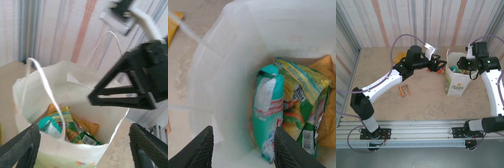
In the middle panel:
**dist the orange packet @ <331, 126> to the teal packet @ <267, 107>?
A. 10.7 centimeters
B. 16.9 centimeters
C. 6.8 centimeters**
A. 10.7 centimeters

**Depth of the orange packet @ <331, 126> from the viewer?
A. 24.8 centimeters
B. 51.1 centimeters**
A. 24.8 centimeters

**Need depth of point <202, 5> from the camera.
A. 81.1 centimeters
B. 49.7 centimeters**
B. 49.7 centimeters

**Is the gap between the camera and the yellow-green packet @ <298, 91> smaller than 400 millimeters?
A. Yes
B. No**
A. Yes

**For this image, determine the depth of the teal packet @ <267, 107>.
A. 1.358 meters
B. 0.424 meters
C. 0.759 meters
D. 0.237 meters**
D. 0.237 meters

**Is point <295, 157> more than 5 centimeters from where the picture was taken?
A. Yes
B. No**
A. Yes

